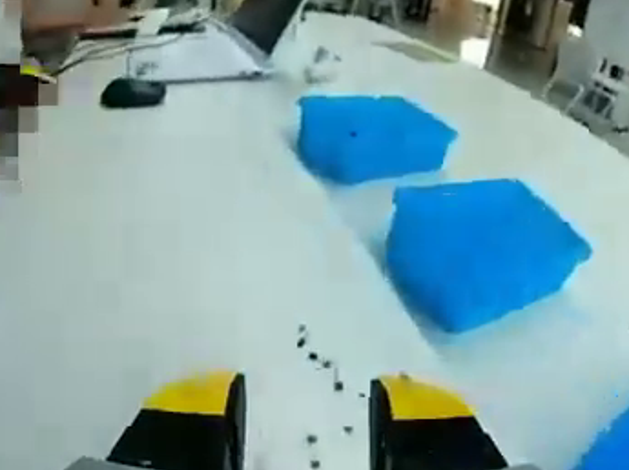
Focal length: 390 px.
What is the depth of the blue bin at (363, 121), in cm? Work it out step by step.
True span ≈ 18.0 cm
Opposite edges: (299, 140), (453, 140)
Span in pixels = 453 − 299 = 154 px
Depth = focal length × true span ÷ span in pixels = 390 × 18.0 ÷ 154 = 45.6 cm
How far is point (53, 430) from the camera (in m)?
0.151
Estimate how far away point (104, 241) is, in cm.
28.3
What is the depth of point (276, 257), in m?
0.300
